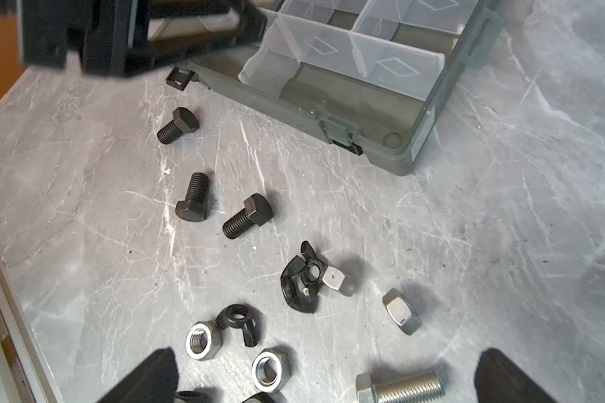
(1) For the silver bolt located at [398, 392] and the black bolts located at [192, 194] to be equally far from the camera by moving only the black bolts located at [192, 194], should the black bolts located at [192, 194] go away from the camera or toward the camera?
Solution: toward the camera
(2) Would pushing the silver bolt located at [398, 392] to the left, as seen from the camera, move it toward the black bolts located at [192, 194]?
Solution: yes
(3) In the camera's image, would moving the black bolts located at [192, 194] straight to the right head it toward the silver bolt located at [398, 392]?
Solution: yes
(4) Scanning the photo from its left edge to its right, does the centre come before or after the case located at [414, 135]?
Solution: before
